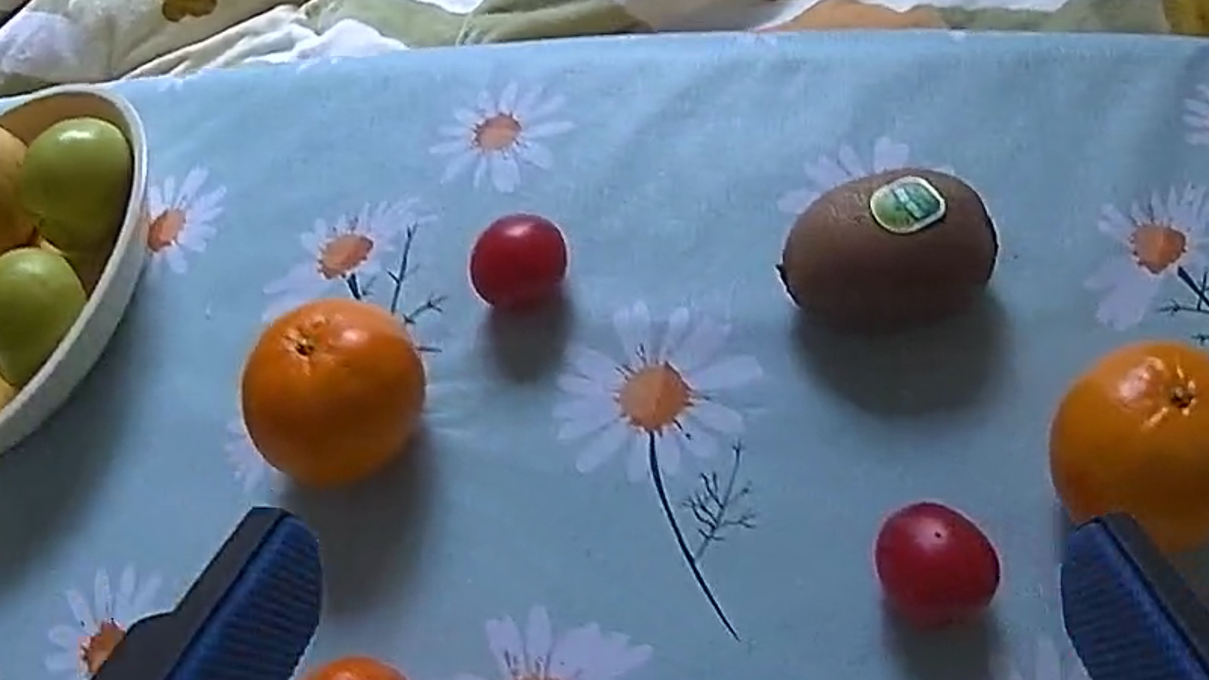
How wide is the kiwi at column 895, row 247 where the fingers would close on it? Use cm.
Roughly 4.6 centimeters
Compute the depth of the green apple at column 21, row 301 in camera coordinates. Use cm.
Roughly 27.5 centimeters
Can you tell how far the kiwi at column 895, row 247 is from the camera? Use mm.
Roughly 262 millimeters
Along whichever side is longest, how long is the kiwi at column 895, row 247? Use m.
Roughly 0.065 meters
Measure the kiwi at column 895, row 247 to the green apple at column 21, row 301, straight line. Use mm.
Roughly 302 millimeters
